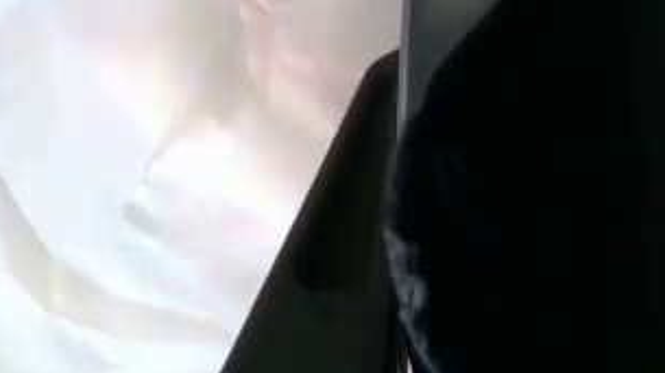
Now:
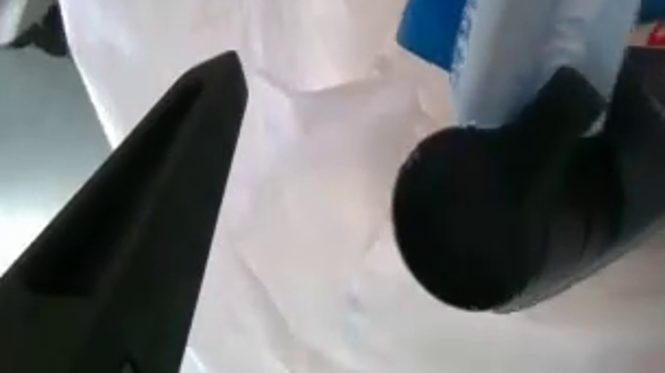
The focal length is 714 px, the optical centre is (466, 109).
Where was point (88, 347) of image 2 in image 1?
on the gripper
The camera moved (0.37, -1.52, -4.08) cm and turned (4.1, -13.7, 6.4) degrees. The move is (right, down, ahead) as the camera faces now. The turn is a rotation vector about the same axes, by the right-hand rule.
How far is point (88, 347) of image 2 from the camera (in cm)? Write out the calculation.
Match in image 1: it moves with the camera, so can't triangulate
Depth by eye ≈ 6.8 cm
